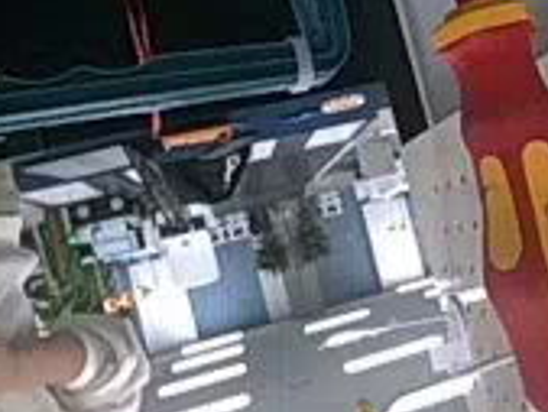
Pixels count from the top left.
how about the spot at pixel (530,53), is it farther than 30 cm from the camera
no
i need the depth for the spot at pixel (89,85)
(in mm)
197 mm
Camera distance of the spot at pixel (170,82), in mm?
204 mm
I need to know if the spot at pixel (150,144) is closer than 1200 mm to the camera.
no
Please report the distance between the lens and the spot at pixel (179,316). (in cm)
545.6 cm
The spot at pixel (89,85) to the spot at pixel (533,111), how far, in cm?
11.6 cm
